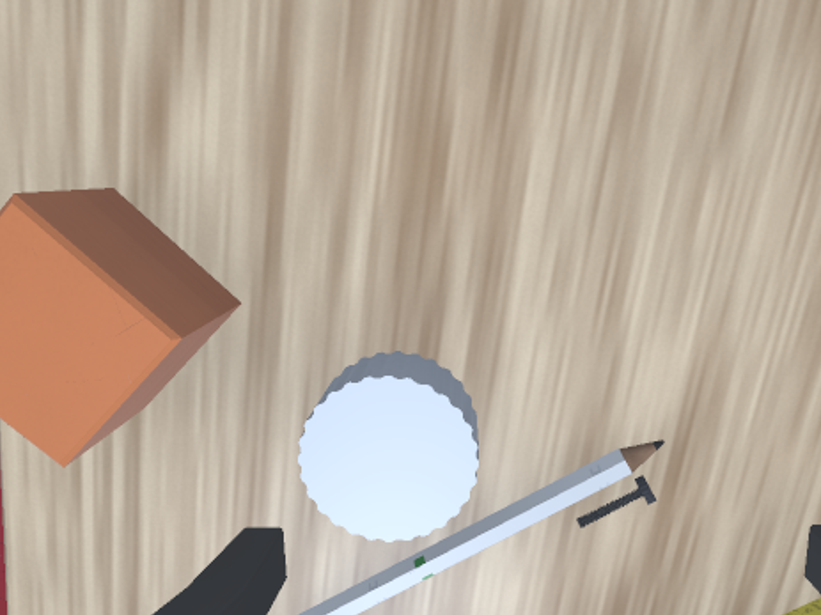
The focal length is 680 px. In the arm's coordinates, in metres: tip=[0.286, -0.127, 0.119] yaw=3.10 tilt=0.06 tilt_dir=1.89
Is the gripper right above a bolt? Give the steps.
Bolt: at (619, 502)
Going straight down, the gripper lands at: (519, 423)
Offset right in the image ≈ 0.025 m
Offset up in the image ≈ -0.020 m
Image right, in the arm's axes = (cos(yaw), sin(yaw)) = (cos(3.10), sin(3.10)) = (-0.999, 0.042)
Image up, in the arm's axes = (-sin(yaw), cos(yaw)) = (-0.042, -0.999)
Move = offset right × image right + offset up × image up = 0.025 × (-0.999, 0.042) + (-0.020) × (-0.042, -0.999) = (-0.024, 0.021) m
New position = tip + move = (0.286, -0.127) + (-0.024, 0.021) = (0.262, -0.106) m
Distance to move = √((-0.024)² + 0.021²) = 0.032 m
Lined up (within 0.02 m)? 0.032 ≥ 0.02, so no
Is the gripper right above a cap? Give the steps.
Cap: at (390, 447)
Going straight down, the gripper lands at: (519, 423)
Offset right in the image ≈ -0.030 m
Offset up in the image ≈ 0.003 m
Image right, in the arm's axes = (cos(yaw), sin(yaw)) = (cos(3.10), sin(3.10)) = (-0.999, 0.042)
Image up, in the arm's axes = (-sin(yaw), cos(yaw)) = (-0.042, -0.999)
Move = offset right × image right + offset up × image up = -0.030 × (-0.999, 0.042) + 0.003 × (-0.042, -0.999) = (0.030, -0.004) m
New position = tip + move = (0.286, -0.127) + (0.030, -0.004) = (0.316, -0.131) m
Distance to move = √(0.030² + (-0.004)²) = 0.030 m
Lined up (within 0.02 m)? 0.030 ≥ 0.02, so no
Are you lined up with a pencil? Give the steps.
Pencil: at (451, 552)
Going straight down, the gripper lands at: (519, 423)
Offset right in the image ≈ -0.018 m
Offset up in the image ≈ -0.032 m
Image right, in the arm's axes = (cos(yaw), sin(yaw)) = (cos(3.10), sin(3.10)) = (-0.999, 0.042)
Image up, in the arm's axes = (-sin(yaw), cos(yaw)) = (-0.042, -0.999)
Move = offset right × image right + offset up × image up = -0.018 × (-0.999, 0.042) + (-0.032) × (-0.042, -0.999) = (0.019, 0.031) m
New position = tip + move = (0.286, -0.127) + (0.019, 0.031) = (0.305, -0.096) m
Distance to move = √(0.019² + 0.031²) = 0.036 m
Lined up (within 0.02 m)? 0.036 ≥ 0.02, so no
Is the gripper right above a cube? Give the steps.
Cube: at (70, 316)
Going straight down, the gripper lands at: (519, 423)
Offset right in the image ≈ -0.086 m
Offset up in the image ≈ 0.036 m
Image right, in the arm's axes = (cos(yaw), sin(yaw)) = (cos(3.10), sin(3.10)) = (-0.999, 0.042)
Image up, in the arm's axes = (-sin(yaw), cos(yaw)) = (-0.042, -0.999)
Move = offset right × image right + offset up × image up = -0.086 × (-0.999, 0.042) + 0.036 × (-0.042, -0.999) = (0.084, -0.040) m
New position = tip + move = (0.286, -0.127) + (0.084, -0.040) = (0.370, -0.167) m
Distance to move = √(0.084² + (-0.040)²) = 0.093 m
Lined up (within 0.02 m)? 0.093 ≥ 0.02, so no
